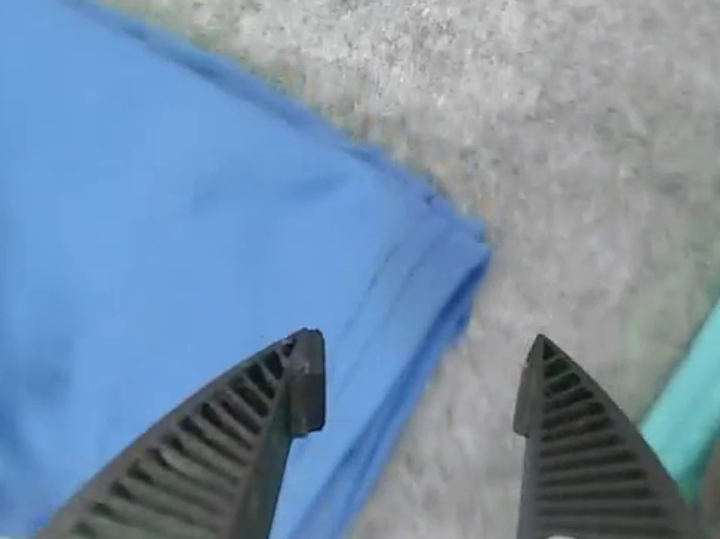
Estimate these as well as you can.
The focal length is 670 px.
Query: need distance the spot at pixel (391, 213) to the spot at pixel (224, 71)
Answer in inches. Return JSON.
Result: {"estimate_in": 2.5}
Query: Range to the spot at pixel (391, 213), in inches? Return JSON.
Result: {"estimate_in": 7.6}
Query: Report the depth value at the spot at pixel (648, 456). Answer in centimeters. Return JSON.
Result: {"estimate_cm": 9.7}
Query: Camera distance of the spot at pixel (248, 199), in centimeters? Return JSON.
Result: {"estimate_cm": 19.5}
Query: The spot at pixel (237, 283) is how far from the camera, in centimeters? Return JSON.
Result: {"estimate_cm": 19.8}
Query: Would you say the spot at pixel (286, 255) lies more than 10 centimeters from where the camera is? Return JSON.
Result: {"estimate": true}
